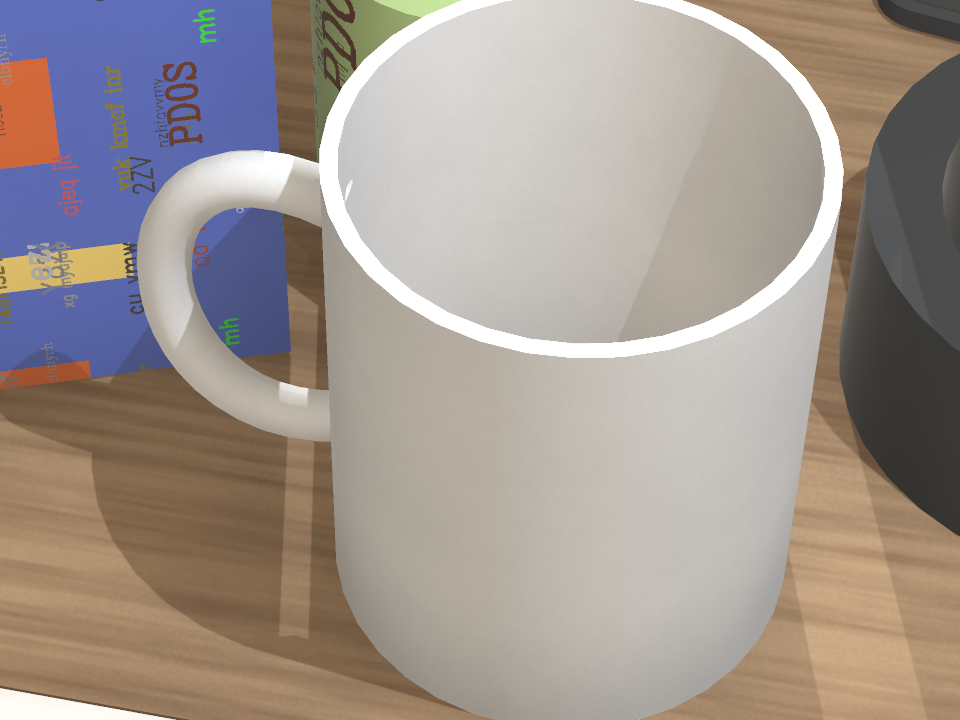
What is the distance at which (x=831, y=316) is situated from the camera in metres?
0.60

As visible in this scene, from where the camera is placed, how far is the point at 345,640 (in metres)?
0.54

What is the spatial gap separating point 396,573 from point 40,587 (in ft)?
0.25

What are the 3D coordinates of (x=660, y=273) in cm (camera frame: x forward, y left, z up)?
(55.5, -3.4, 1.6)

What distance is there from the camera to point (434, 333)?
0.46m

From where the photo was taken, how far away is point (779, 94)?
498 millimetres

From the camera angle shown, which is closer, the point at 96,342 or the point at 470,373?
the point at 470,373

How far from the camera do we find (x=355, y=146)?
0.50 m

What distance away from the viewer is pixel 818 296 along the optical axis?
18.87 inches

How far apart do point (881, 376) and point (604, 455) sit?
0.10 metres

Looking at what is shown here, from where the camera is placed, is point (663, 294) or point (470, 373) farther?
point (663, 294)

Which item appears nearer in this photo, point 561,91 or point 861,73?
point 561,91

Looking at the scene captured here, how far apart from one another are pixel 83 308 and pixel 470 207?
0.08m

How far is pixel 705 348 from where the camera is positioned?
45.7 centimetres

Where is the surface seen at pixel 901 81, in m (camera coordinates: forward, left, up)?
(0.643, -0.093, 0.061)

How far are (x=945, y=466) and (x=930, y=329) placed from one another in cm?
3.2

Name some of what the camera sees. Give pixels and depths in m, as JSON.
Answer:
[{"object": "mug", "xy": [518, 451], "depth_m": 0.472}]

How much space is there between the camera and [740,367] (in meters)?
0.47
